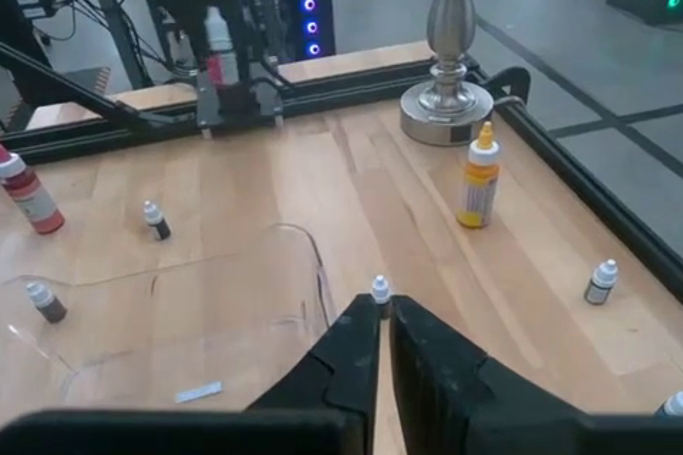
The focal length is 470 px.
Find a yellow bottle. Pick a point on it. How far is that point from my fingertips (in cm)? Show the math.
Where the fingertips would meet: at (385, 327), depth ≈ 10.9 cm
Yellow bottle: at (482, 169), depth ≈ 45.3 cm
Ahead = object depth - fingertip depth = 45.3 - 10.9 = 34.4 cm
Right of the fingertips ≈ 12.7 cm
Down from the fingertips ≈ -9.5 cm
Straight-line distance = √(ahead² + right² + down²) = √(34.4² + 12.7² + (-9.5)²) = 37.9 cm
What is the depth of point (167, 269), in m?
0.492
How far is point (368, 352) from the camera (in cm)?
7.6
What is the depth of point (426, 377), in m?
0.079
